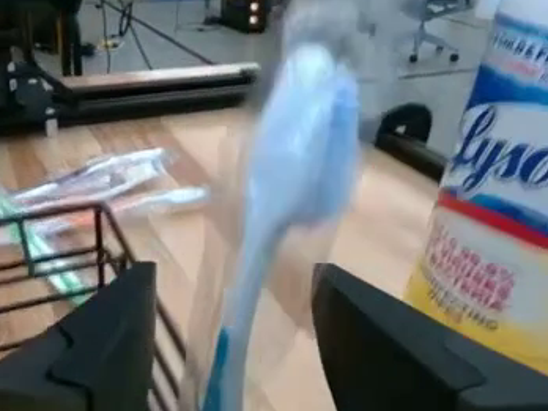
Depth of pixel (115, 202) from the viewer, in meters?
roughly 0.400m

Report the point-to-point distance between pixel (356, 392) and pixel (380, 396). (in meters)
roughly 0.008m

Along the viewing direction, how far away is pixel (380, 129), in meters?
roughly 0.559m

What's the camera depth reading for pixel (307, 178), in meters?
roughly 0.093m

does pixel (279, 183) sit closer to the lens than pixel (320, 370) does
yep

